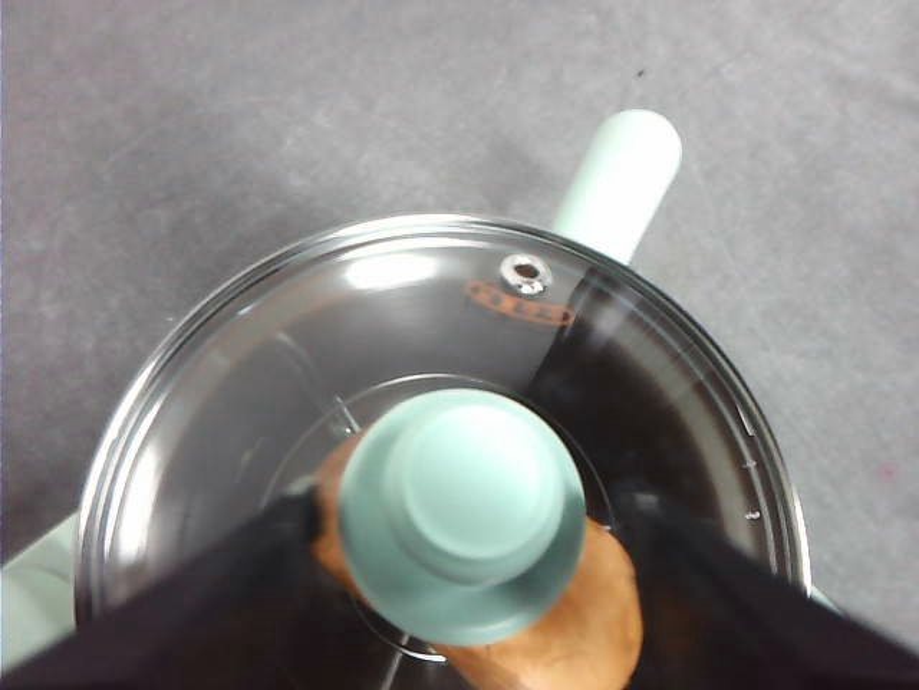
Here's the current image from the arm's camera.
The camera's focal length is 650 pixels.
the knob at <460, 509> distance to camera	11 cm
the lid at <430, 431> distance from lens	11 cm
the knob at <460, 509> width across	5 cm
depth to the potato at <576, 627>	13 cm
